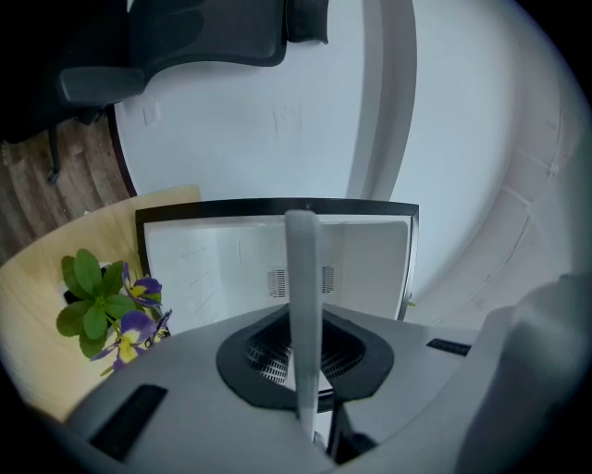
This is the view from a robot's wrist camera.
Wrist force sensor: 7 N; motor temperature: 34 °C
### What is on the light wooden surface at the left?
A plant with purple and yellow flowers

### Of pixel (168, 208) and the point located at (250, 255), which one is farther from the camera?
the point located at (250, 255)

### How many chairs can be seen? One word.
One

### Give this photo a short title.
Gripper View Beside a Flowering Plant

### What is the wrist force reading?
7 N

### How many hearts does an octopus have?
An octopus has three hearts.

